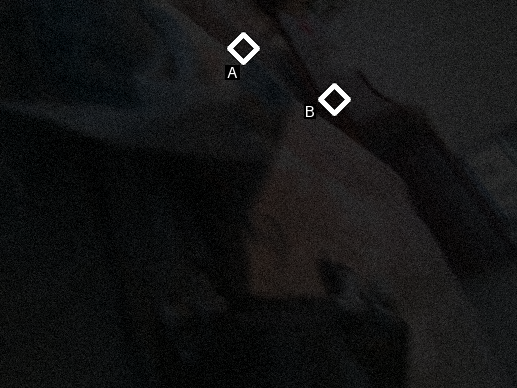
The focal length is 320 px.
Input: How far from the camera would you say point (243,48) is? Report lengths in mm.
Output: Around 2795 millimetres
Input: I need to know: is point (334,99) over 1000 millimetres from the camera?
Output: Yes
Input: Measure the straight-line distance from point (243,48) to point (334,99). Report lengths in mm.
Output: Around 1577 millimetres
